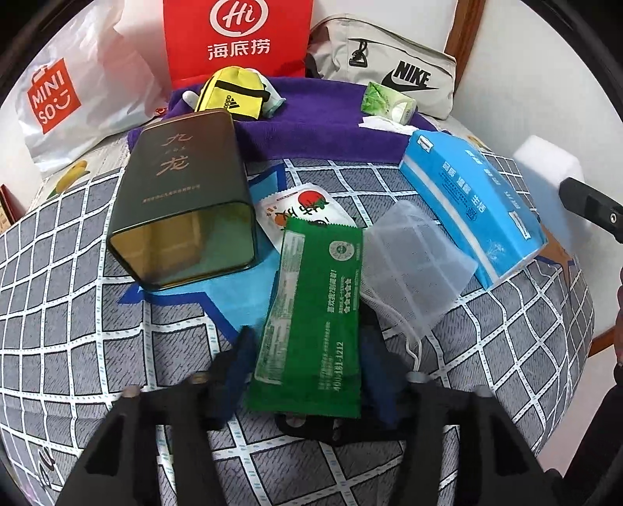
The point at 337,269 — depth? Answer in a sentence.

The camera is separated from the point at 337,269 by 0.143 metres.

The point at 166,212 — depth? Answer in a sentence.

The camera is separated from the point at 166,212 by 0.092 metres.

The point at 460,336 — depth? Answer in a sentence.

The camera is separated from the point at 460,336 by 0.138 metres.

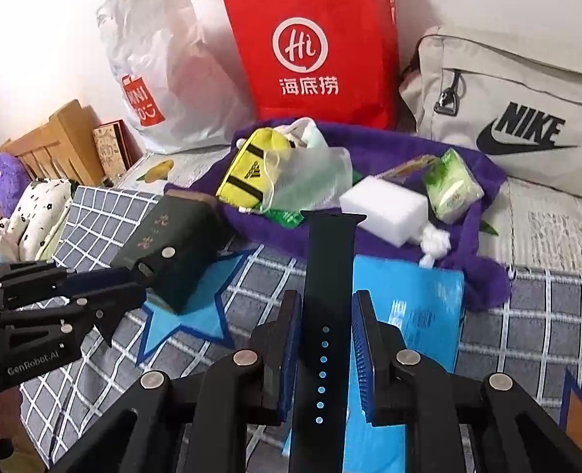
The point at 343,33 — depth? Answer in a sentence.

The camera is separated from the point at 343,33 by 0.325 metres.

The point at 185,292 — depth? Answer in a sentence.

The camera is separated from the point at 185,292 by 0.305 metres.

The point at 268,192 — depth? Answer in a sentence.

The camera is separated from the point at 268,192 by 0.360 metres.

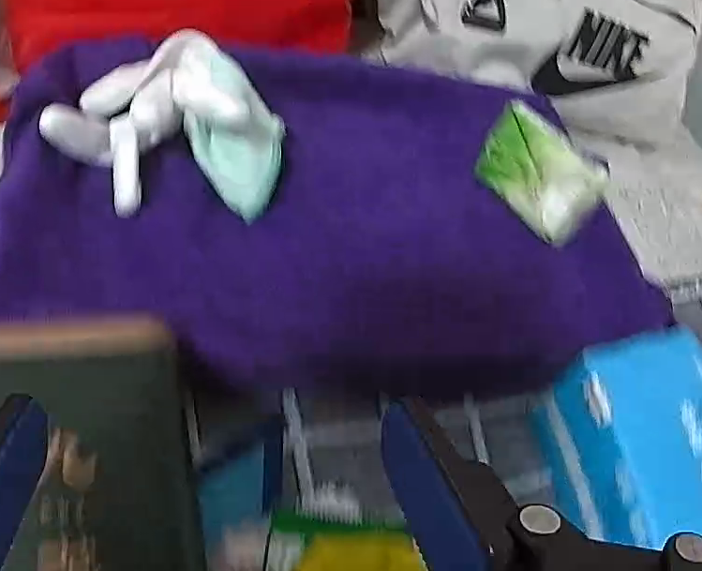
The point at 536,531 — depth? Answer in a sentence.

The camera is separated from the point at 536,531 by 0.080 metres.

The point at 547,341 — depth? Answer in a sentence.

The camera is separated from the point at 547,341 by 0.297 metres.

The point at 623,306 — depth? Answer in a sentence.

The camera is separated from the point at 623,306 by 0.303 metres.

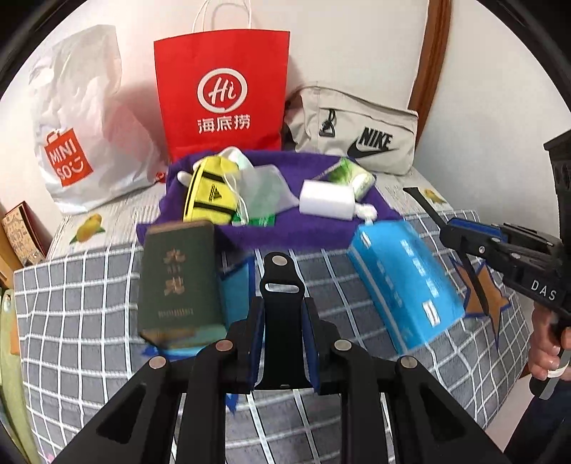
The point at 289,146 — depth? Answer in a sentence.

The camera is separated from the point at 289,146 by 0.470 metres.

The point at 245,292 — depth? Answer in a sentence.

The camera is separated from the point at 245,292 by 0.241 metres.

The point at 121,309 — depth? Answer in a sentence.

The camera is separated from the point at 121,309 by 0.194 metres.

